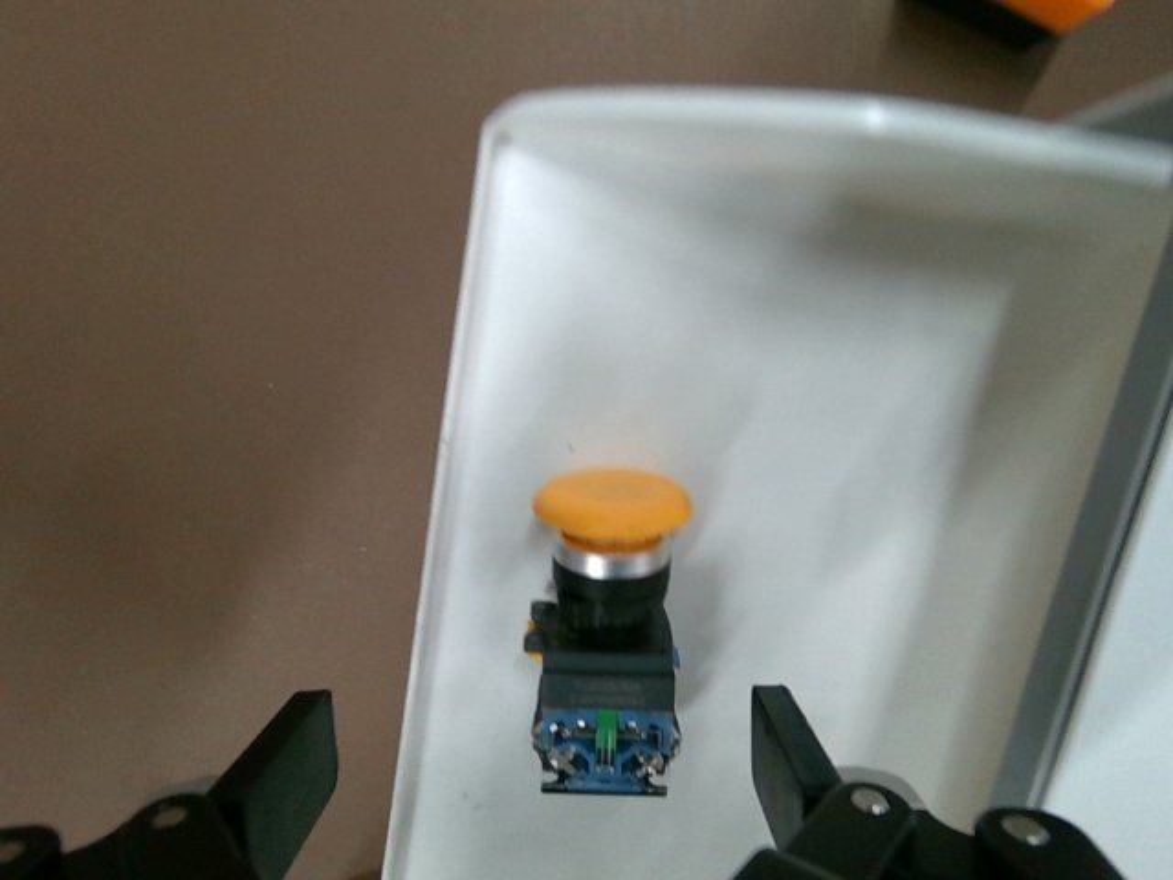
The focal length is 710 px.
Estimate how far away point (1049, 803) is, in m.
0.140
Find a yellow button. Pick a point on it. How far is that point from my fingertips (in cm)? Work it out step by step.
Where the fingertips would meet: pixel (544, 701), depth ≈ 16.4 cm
Yellow button: pixel (609, 508), depth ≈ 18.3 cm
Forward = object depth - fingertip depth = 18.3 - 16.4 = 1.9 cm
Right of the fingertips ≈ 1.6 cm
Down from the fingertips ≈ -4.3 cm
Total distance = √(forward² + right² + down²) = √(1.9² + 1.6² + (-4.3)²) = 5.0 cm
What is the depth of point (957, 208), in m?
0.158
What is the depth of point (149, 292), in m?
0.390
